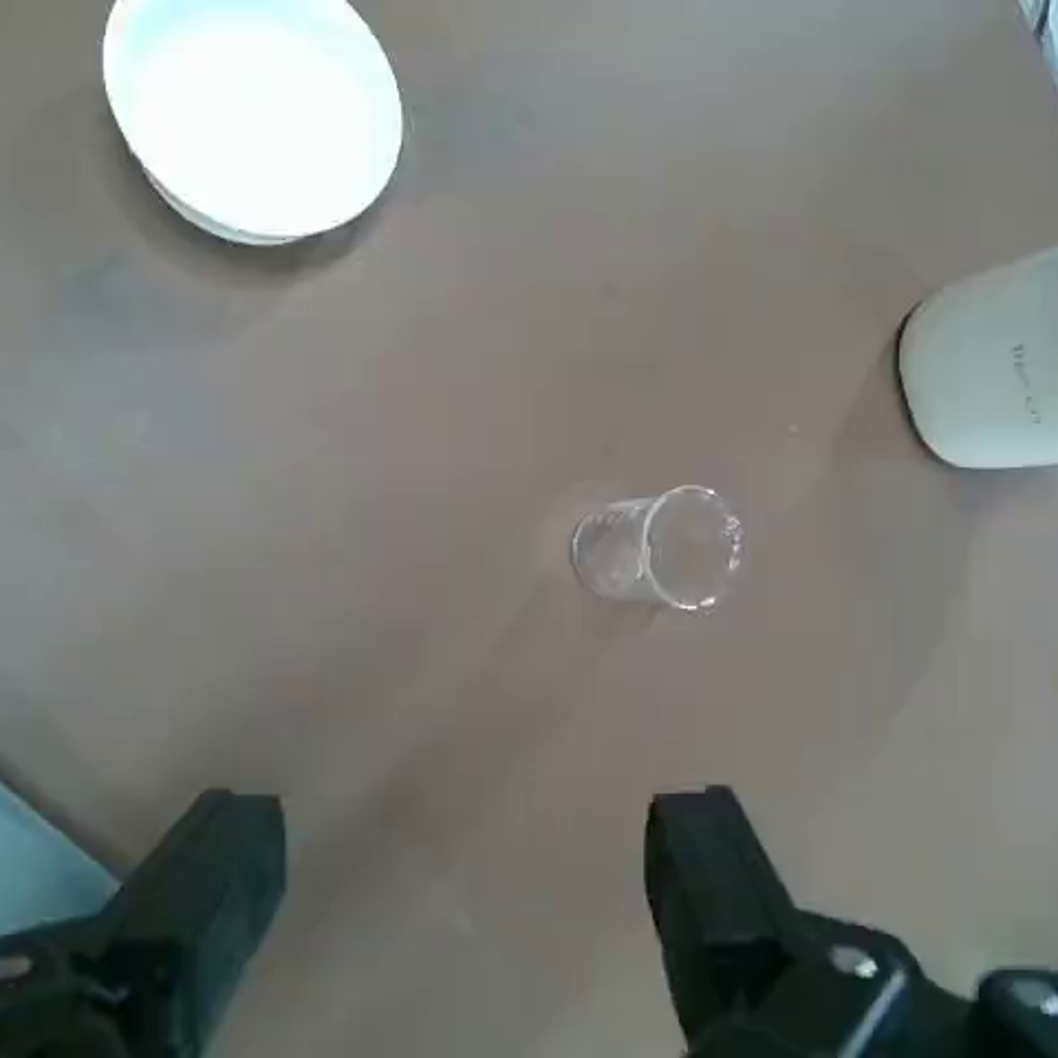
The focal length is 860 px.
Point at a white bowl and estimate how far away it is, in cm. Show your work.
Location: (258, 109)
Edges: (117, 122), (402, 122)
Span in pixels = 402 - 117 = 285 px
Physical span ≈ 11.9 cm
Distance = focal length · physical span / span in pixels = 860 · 11.9 / 285 = 35.9 cm
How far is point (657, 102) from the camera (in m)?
0.51
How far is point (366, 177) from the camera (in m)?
0.38
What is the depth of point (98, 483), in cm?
35.6
